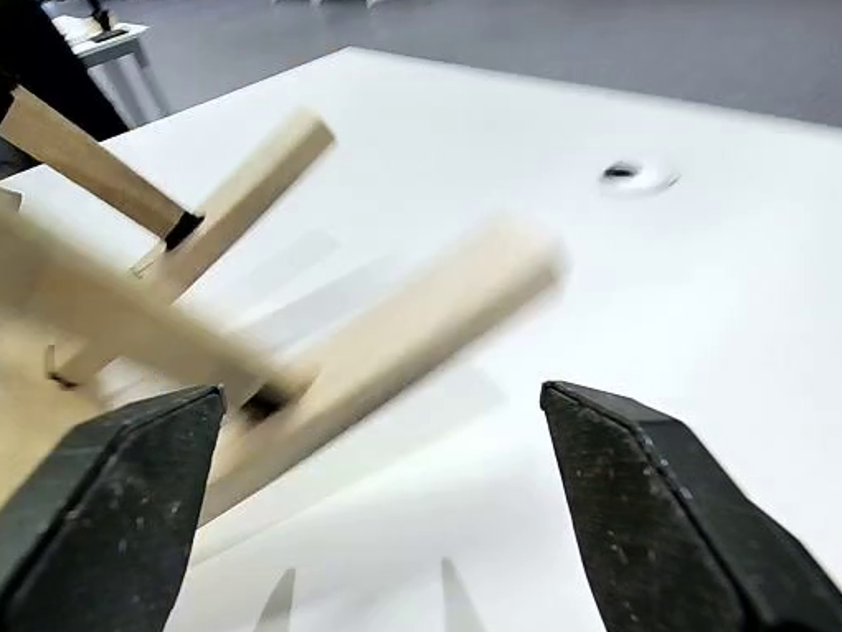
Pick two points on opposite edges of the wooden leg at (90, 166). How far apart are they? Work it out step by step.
Actual size ≈ 2.1 cm
Edge pixels: (79, 183), (103, 148)
Size in the image = sqrt((103 - 79)^2 + (183 - 148)^2) = 42 px
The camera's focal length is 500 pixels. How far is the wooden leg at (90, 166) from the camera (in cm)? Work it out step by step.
Distance from the camera = focal length * actual size / size in the image = 500 * 2.1 / 42 = 25.0 cm
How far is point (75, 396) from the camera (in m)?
0.233
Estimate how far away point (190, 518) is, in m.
0.088
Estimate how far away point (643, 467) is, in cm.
6.7
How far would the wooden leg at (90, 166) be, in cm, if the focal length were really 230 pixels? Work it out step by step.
Distance from the camera = focal length * actual size / size in the image = 230 * 2.1 / 42 = 11.5 cm
